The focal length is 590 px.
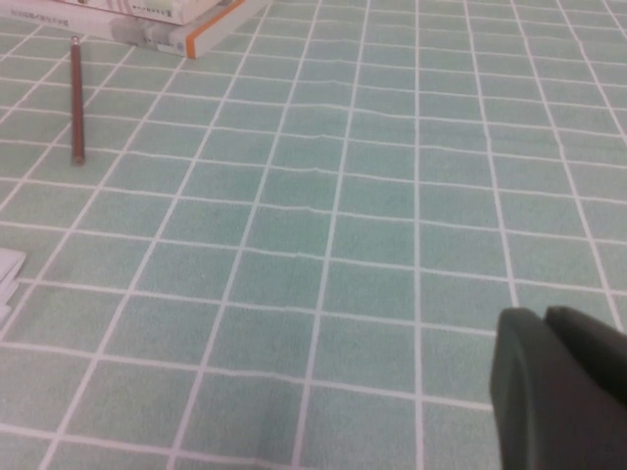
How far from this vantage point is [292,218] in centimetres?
31.6

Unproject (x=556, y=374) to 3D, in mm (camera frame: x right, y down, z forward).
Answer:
(35, 18, 83)

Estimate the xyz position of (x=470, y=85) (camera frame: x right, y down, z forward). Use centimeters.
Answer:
(11.9, -11.3, 43.0)

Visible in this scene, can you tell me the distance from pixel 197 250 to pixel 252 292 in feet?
0.132

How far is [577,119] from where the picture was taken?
397 millimetres

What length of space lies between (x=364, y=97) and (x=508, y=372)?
33.6cm

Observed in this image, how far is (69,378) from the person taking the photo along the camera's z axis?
24.0 cm

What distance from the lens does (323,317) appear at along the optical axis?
0.266 metres

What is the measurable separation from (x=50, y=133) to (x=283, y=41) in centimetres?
20.2

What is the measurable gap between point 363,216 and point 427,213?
1.38 inches

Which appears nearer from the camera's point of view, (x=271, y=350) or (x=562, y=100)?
(x=271, y=350)

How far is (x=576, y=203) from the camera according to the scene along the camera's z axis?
1.093 feet

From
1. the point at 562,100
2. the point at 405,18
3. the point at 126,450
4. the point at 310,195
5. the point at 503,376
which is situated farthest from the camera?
the point at 405,18

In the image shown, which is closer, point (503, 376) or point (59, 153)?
point (503, 376)

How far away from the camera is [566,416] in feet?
0.227

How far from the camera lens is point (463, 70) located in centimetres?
44.9

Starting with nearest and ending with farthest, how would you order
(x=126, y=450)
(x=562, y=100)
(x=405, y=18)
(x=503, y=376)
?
(x=503, y=376)
(x=126, y=450)
(x=562, y=100)
(x=405, y=18)

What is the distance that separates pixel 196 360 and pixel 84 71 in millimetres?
277

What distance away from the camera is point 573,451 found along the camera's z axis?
5.8 centimetres

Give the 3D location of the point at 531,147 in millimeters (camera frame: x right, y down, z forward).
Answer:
(141, -59, 372)

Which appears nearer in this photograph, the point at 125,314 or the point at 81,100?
the point at 125,314

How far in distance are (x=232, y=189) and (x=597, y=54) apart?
0.330 meters

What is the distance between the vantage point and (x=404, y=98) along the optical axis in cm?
41.5
